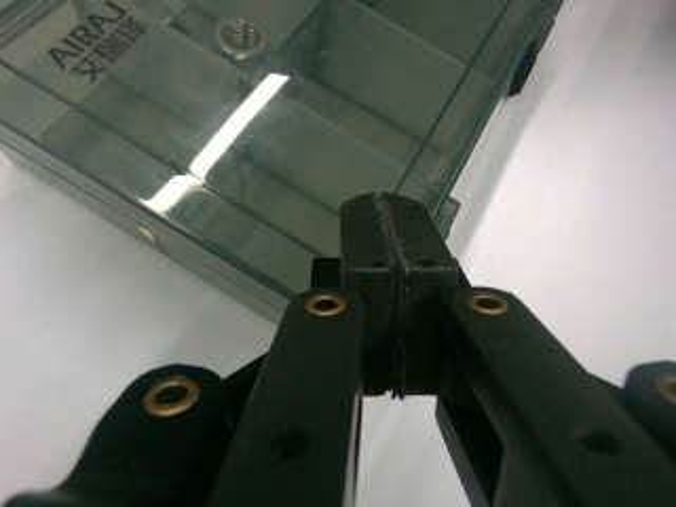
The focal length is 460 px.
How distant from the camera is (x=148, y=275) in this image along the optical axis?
5.86 inches

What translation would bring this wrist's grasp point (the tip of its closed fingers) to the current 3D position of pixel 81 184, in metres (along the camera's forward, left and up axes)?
(0.014, 0.082, 0.021)

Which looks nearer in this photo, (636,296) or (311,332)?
(311,332)

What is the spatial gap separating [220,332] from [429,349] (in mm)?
80

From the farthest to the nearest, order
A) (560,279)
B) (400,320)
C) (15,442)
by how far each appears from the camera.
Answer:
1. (560,279)
2. (15,442)
3. (400,320)

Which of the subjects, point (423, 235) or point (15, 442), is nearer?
point (423, 235)

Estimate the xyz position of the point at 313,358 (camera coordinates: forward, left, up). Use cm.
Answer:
(6.7, 0.4, -1.5)

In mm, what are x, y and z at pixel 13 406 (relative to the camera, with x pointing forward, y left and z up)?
(128, 90, -43)

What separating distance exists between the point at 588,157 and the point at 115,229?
19.8 cm

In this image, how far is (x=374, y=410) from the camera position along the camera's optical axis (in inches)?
5.70

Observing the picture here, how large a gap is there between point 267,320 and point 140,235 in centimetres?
4.8

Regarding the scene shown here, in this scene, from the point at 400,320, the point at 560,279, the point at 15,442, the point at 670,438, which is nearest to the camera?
the point at 670,438

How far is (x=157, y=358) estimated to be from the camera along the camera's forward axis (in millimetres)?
140

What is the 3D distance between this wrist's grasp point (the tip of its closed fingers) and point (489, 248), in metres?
0.080

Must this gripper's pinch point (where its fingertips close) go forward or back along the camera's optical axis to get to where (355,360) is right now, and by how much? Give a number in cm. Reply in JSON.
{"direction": "back", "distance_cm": 4.5}

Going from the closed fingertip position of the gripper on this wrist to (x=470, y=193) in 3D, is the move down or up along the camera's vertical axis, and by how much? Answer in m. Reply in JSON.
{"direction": "up", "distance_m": 0.027}

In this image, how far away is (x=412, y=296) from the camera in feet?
0.279

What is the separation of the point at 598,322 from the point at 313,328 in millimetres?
144

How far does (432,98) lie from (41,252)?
5.55 inches

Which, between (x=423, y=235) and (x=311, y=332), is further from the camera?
(x=423, y=235)

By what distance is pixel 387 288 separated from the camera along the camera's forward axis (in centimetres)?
8.5

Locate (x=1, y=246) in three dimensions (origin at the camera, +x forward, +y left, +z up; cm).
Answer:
(14.4, 10.5, 0.2)

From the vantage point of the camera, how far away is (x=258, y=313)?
0.148 m

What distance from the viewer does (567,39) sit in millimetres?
237

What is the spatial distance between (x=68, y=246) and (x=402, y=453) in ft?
0.408

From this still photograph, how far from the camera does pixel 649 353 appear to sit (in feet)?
0.562

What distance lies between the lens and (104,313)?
0.466 ft
